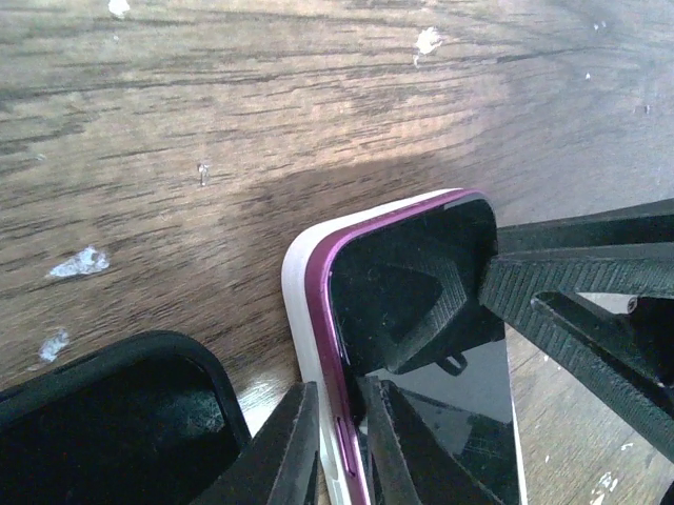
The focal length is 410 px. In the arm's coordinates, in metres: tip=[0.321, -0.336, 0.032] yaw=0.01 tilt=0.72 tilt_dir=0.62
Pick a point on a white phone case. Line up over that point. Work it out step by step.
White phone case: pixel (298, 305)
Spot straight below the gripper: (343, 406)
Error right in the picture ≈ -0.006 m
Error up in the picture ≈ 0.023 m
Picture right, in the arm's axes = (cos(yaw), sin(yaw)) = (cos(0.01), sin(0.01)) = (1.000, 0.010)
Picture up, in the arm's axes = (-sin(yaw), cos(yaw)) = (-0.010, 1.000)
Move = error right × picture right + error up × picture up = -0.006 × (1.000, 0.010) + 0.023 × (-0.010, 1.000) = (-0.006, 0.023) m
Target = tip + move = (0.321, -0.336) + (-0.006, 0.023) = (0.315, -0.313) m
Length of the move = √((-0.006)² + 0.023²) = 0.024 m
Lined up to begin with (within 0.02 m)? 0.024 ≥ 0.02, so no
